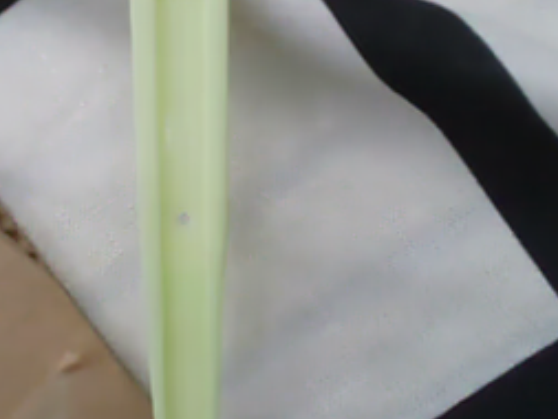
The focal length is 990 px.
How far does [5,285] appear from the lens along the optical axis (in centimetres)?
28.1

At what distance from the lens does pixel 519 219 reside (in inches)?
11.19

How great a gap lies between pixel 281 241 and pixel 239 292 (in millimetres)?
19

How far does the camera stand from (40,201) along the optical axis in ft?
0.930

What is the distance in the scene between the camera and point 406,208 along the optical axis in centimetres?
28.4

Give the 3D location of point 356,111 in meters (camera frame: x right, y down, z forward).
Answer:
(0.021, -0.027, 0.278)

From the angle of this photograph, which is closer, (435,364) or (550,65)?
(550,65)

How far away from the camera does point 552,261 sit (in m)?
0.286

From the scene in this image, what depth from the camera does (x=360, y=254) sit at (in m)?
0.286

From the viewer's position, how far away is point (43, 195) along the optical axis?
28.3 centimetres

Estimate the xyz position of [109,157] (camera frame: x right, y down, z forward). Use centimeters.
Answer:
(-4.9, -1.5, 28.2)

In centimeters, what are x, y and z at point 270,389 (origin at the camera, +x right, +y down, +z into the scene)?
(-0.3, 5.2, 29.0)

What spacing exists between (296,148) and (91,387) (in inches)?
3.56

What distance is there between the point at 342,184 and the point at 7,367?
0.361 feet

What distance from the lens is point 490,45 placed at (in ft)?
0.883

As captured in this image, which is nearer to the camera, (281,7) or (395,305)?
(281,7)

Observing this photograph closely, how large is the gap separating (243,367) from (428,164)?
3.08 inches

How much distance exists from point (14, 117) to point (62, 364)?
0.072 metres

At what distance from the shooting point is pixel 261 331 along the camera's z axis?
28.8 cm

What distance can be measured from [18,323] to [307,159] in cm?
9.5
